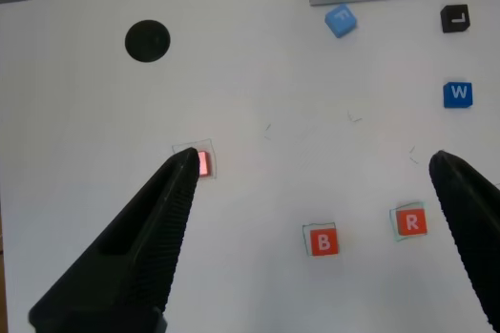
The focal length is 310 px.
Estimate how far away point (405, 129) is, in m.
0.39
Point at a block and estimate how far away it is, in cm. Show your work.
Position in the image: (453, 17)
Edges: (441, 19), (468, 17)
Size in pixels = sqrt((468 - 441)**2 + (19 - 17)**2) = 27 px
Actual size ~ 3.3 cm
Distance = focal length * actual size / size in pixels = 310 * 3.3 / 27 = 37.9 cm
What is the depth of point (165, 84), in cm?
39.4
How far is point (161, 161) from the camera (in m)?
0.38
